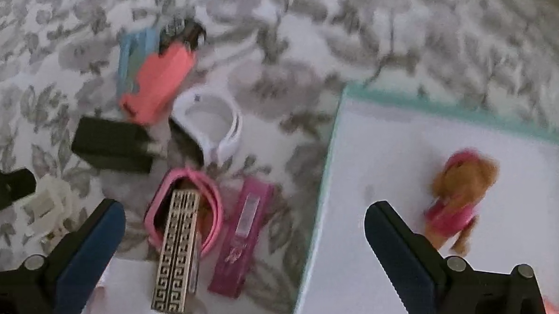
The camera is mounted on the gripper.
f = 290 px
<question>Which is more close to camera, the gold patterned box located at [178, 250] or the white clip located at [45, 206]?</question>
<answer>gold patterned box</answer>
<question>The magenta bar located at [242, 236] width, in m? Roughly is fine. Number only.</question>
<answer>0.02</answer>
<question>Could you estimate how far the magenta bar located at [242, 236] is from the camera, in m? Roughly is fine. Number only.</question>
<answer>0.17</answer>
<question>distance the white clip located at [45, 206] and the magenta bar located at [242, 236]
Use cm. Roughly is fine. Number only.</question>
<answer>15</answer>
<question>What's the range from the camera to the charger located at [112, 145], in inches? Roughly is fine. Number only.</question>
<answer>7</answer>
